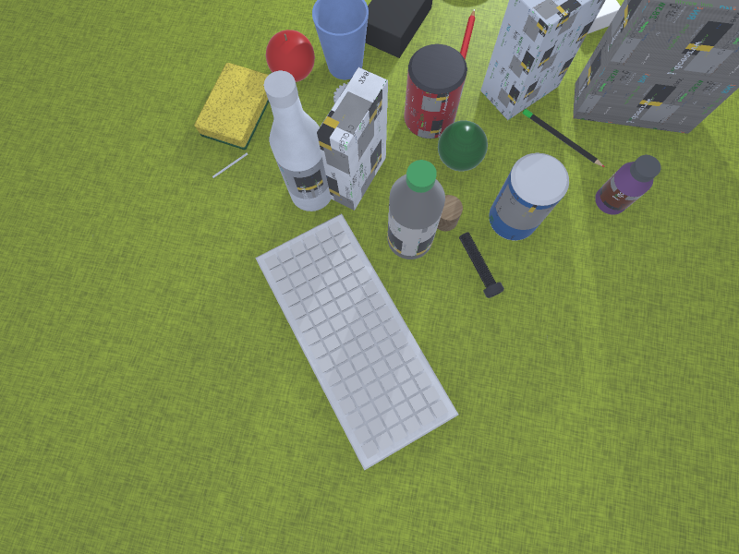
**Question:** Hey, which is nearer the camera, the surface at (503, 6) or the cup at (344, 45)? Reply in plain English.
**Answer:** That would be the cup at (344, 45).

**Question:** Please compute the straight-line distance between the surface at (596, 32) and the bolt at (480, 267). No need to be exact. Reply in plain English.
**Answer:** That's roughly 434 millimetres.

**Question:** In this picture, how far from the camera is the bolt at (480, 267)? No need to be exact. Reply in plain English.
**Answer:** Close to 631 millimetres.

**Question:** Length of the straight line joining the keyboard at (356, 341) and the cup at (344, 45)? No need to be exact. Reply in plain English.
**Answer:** My estimate is 395 millimetres.

